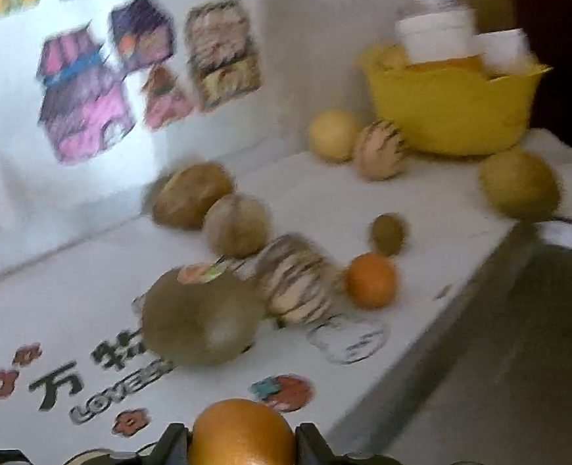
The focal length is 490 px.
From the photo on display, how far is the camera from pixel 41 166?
37.1cm

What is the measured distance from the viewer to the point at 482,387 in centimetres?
22.2

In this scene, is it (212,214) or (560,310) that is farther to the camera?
(212,214)

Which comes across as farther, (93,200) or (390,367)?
(93,200)

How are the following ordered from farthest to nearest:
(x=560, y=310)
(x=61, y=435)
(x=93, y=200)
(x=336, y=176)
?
(x=336, y=176), (x=93, y=200), (x=560, y=310), (x=61, y=435)

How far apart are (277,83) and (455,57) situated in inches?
7.33

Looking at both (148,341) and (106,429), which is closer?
(106,429)

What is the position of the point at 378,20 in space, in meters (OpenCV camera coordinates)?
(0.118, -0.269, 0.569)

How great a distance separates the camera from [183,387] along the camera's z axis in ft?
0.81

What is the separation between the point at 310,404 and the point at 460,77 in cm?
32.8

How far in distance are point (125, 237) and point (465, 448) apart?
32.8 centimetres

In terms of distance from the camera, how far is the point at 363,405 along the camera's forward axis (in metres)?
0.21

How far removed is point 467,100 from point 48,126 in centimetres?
37.1

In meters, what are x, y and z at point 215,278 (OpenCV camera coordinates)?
(-0.036, 0.024, 0.252)

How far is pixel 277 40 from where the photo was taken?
0.49 metres

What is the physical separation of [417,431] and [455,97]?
33.1 centimetres

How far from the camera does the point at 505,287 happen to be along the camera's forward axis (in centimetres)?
28.8

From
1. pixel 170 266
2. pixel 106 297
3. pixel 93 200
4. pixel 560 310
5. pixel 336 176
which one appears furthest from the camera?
pixel 336 176

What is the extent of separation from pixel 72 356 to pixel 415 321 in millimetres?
211

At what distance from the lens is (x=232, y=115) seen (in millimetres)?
477

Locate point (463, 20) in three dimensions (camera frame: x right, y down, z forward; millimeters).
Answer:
(182, -222, 446)

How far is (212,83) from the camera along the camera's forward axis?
1.477ft

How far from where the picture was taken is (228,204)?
1.166ft
